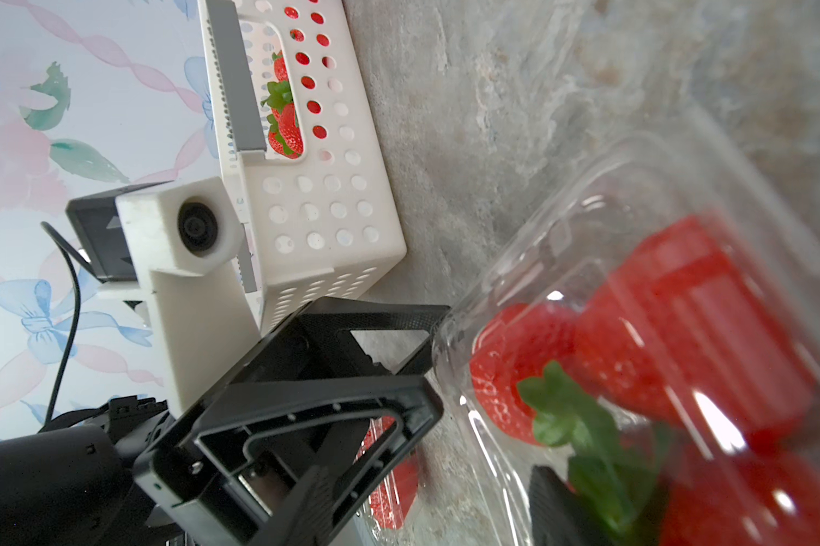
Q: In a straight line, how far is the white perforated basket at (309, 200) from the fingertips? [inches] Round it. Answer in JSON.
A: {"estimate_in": 6}
